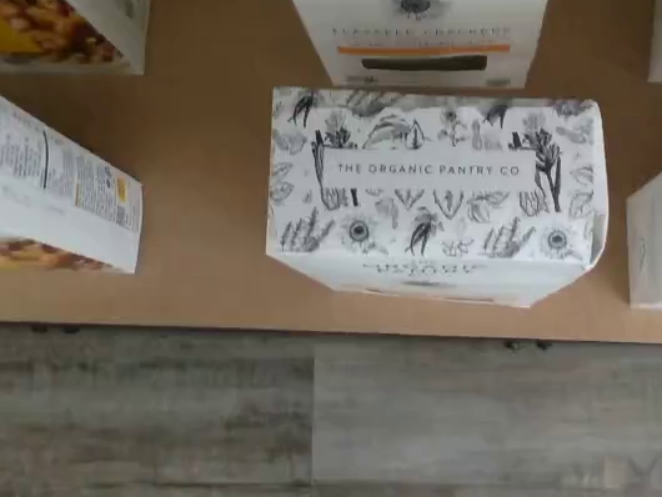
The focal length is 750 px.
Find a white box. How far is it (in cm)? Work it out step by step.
Pixel: (430, 196)
Edges: (270, 191), (607, 206)
Size in pixels = sqrt((607 - 270)^2 + (206 - 191)^2) = 337 px
True size: about 12.2 cm
Depth = focal length * true size / size in pixels = 750 * 12.2 / 337 = 27.2 cm
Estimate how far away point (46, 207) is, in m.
0.357
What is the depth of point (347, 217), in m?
0.275
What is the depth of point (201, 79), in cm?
48.3
